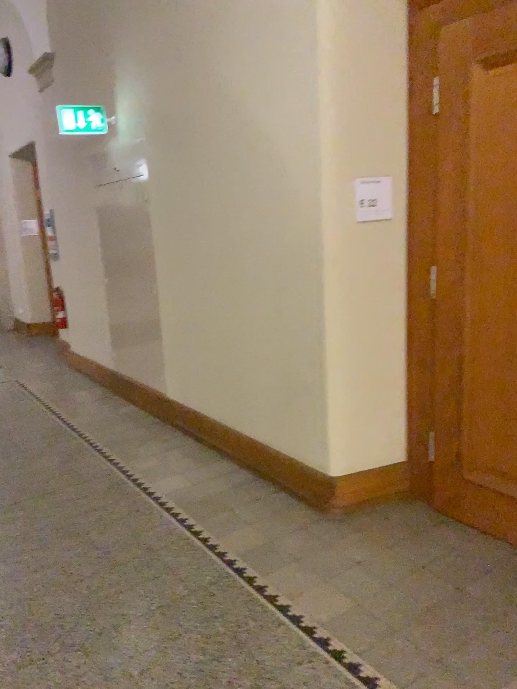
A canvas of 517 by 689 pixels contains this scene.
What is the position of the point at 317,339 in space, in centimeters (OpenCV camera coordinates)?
(31, 1, 294)

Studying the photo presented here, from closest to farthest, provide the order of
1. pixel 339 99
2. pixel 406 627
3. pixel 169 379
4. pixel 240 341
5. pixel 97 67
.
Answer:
pixel 406 627
pixel 339 99
pixel 240 341
pixel 169 379
pixel 97 67

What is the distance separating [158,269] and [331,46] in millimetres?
2293

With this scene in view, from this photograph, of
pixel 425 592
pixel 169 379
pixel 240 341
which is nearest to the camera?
pixel 425 592

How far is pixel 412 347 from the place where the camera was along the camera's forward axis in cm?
300

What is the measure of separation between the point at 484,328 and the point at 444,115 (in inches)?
39.5

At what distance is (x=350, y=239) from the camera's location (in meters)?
2.78

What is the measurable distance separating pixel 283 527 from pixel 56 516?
1249 millimetres

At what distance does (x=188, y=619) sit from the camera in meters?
2.27

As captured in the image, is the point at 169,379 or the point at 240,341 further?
the point at 169,379

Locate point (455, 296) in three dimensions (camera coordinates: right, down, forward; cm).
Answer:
(96, -20, 277)

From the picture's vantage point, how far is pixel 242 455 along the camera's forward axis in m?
3.70

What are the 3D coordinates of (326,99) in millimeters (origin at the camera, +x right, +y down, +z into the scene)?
(318, -1103, 2654)

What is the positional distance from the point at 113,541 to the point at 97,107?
11.9 feet

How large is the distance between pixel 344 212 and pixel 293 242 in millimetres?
359

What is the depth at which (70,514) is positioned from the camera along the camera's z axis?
3.15 metres

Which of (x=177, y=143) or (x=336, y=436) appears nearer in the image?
(x=336, y=436)

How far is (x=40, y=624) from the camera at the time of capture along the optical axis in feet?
7.52

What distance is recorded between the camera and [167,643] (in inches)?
84.6

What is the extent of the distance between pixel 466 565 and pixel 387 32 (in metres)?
2.45

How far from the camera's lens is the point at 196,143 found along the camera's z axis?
144 inches

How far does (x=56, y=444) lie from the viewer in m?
4.19

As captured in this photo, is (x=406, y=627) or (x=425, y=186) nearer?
(x=406, y=627)
